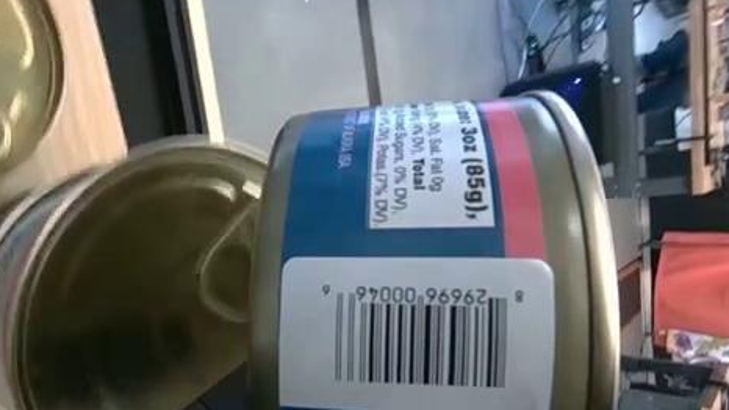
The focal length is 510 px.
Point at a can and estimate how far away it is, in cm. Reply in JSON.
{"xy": [434, 356], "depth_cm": 6.2}
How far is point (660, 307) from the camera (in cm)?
397.8
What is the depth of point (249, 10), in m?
1.48
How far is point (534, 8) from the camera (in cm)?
279.1
